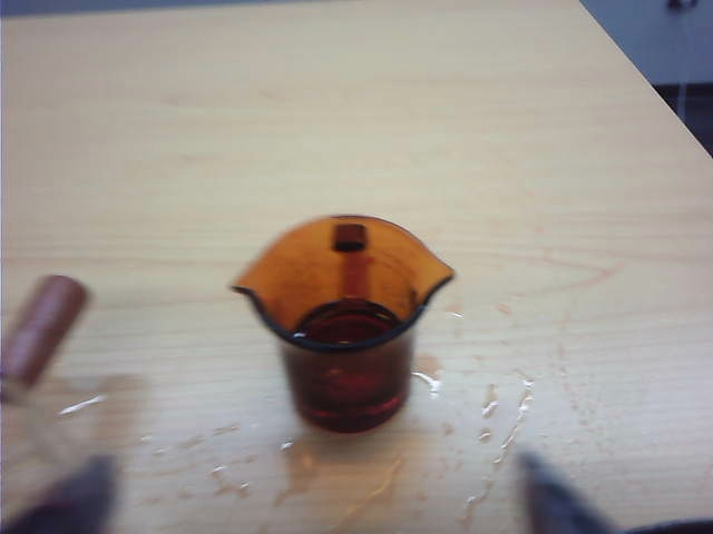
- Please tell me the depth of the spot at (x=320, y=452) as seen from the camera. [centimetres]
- About 18.3 centimetres.
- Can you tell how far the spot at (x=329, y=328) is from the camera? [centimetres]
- About 19.5 centimetres.
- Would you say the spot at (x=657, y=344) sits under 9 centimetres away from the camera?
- No.
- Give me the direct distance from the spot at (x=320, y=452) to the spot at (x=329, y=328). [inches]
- About 1.8 inches.
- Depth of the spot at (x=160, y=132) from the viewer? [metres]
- About 0.339 metres.
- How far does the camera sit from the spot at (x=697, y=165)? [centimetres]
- About 29.3 centimetres.
